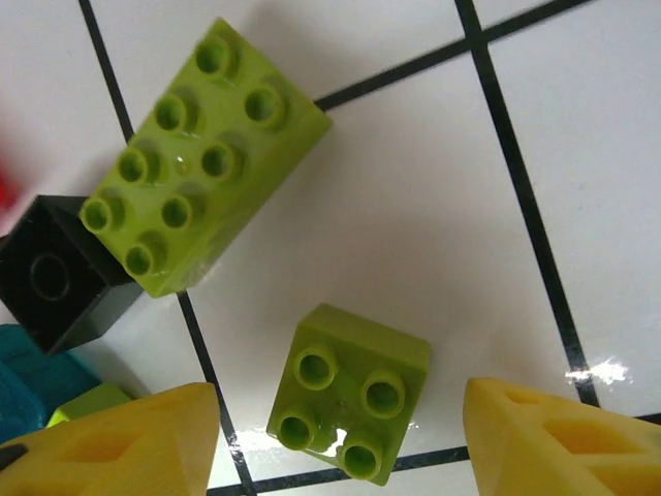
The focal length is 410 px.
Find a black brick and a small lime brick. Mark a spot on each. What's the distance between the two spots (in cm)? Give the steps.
Black brick: at (57, 284), depth ≈ 10.9 cm
Small lime brick: at (349, 393), depth ≈ 9.3 cm
Gap in the image plane ≈ 8.2 cm
Depth gap = 10.9 - 9.3 = 1.6 cm
Total distance = √(gap in the image plane² + depth gap²) = √(8.2² + 1.6²) = 8.4 cm
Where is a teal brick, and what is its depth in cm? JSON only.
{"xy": [31, 377], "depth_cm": 11.8}
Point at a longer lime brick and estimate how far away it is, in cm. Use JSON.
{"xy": [196, 155], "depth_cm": 9.7}
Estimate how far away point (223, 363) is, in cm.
12.3
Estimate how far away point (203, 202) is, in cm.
9.8
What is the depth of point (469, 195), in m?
0.10
